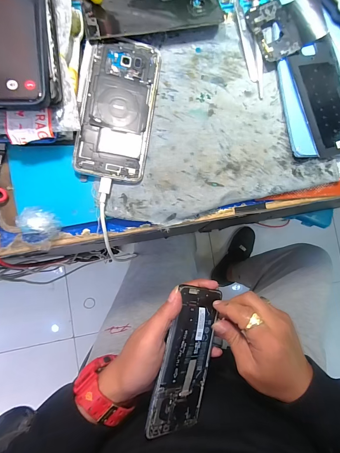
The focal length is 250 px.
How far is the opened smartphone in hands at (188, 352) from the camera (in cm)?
29.6
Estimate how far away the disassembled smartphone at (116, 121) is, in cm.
27.6
